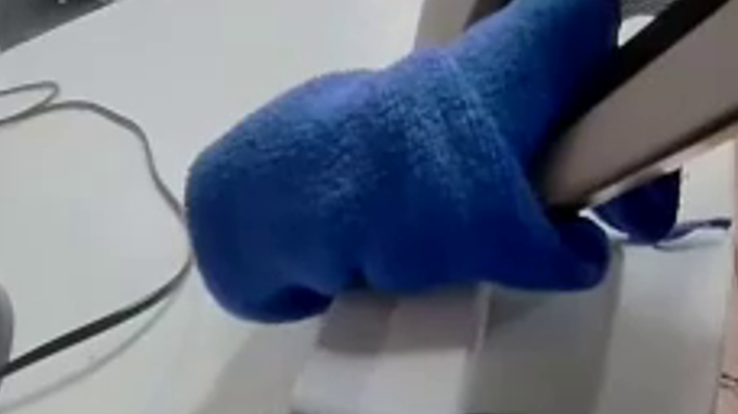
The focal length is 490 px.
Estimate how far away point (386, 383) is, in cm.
8.7
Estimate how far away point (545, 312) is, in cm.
16.1
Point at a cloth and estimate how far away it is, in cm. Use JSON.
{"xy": [386, 182], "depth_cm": 10.1}
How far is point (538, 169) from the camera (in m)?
0.112
